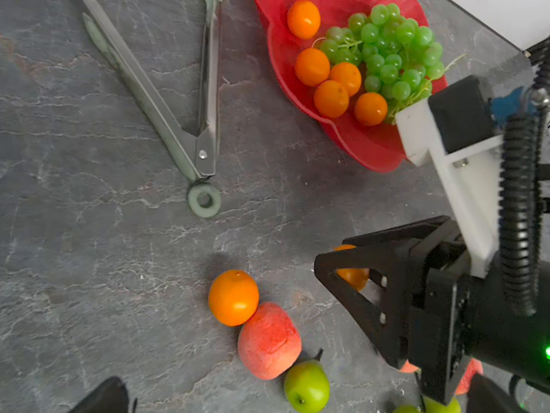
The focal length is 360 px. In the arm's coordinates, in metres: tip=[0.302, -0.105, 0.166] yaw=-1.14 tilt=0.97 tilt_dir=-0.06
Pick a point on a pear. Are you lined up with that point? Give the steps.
Pear: pixel (306, 386)
Spot straight below the gripper: (141, 359)
Gap right in the picture ≈ 0.102 m
Gap up in the picture ≈ -0.019 m
Picture right, in the arm's axes = (cos(yaw), sin(yaw)) = (cos(-1.14), sin(-1.14)) = (0.418, -0.909)
Picture up, in the arm's axes = (-sin(yaw), cos(yaw)) = (0.909, 0.418)
Move = gap right × picture right + gap up × picture up = 0.102 × (0.418, -0.909) + (-0.019) × (0.909, 0.418) = (0.025, -0.101) m
New position = tip + move = (0.302, -0.105) + (0.025, -0.101) = (0.327, -0.206) m
Length of the move = √(0.025² + (-0.101)²) = 0.104 m
Lined up (within 0.02 m)? 0.104 ≥ 0.02, so no
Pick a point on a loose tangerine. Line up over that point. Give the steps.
Loose tangerine: pixel (233, 297)
Spot straight below the gripper: (141, 359)
Gap right in the picture ≈ 0.044 m
Gap up in the picture ≈ 0.033 m
Picture right, in the arm's axes = (cos(yaw), sin(yaw)) = (cos(-1.14), sin(-1.14)) = (0.418, -0.909)
Picture up, in the arm's axes = (-sin(yaw), cos(yaw)) = (0.909, 0.418)
Move = gap right × picture right + gap up × picture up = 0.044 × (0.418, -0.909) + 0.033 × (0.909, 0.418) = (0.048, -0.026) m
New position = tip + move = (0.302, -0.105) + (0.048, -0.026) = (0.350, -0.131) m
Length of the move = √(0.048² + (-0.026)²) = 0.055 m
Lined up before moving (within 0.02 m)? 0.055 ≥ 0.02, so no
